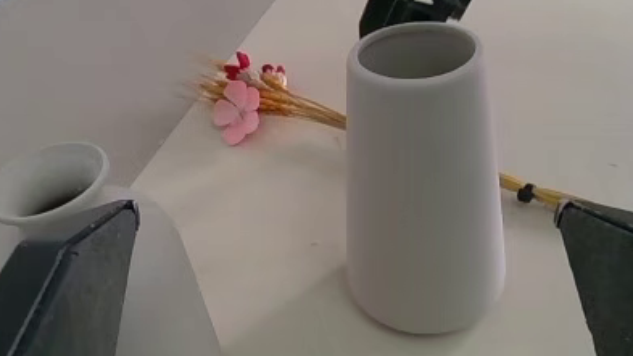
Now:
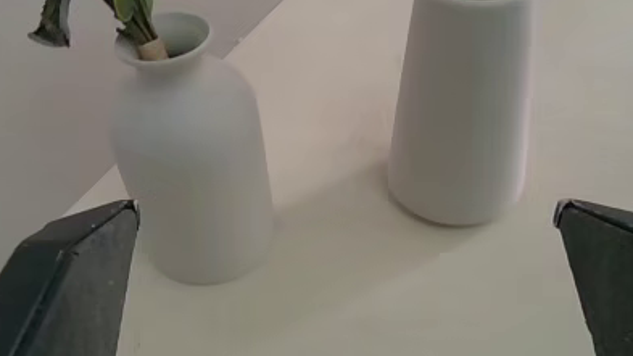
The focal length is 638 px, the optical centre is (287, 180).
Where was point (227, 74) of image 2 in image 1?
hidden
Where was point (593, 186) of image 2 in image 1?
hidden
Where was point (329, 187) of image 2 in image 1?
[285, 305]
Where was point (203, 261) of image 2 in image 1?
out of view
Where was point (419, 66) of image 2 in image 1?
[367, 162]
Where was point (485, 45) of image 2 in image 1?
[440, 131]
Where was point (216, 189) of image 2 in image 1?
[146, 349]
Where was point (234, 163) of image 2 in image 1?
[164, 314]
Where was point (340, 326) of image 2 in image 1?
out of view
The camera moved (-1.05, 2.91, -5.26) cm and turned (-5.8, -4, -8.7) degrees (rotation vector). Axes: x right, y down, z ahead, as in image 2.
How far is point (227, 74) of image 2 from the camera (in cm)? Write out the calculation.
Match in image 1: hidden, so can't triangulate
Depth ≈ 29.8 cm
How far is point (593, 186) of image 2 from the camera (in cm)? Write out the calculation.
Match in image 1: hidden, so can't triangulate
Depth ≈ 37.8 cm
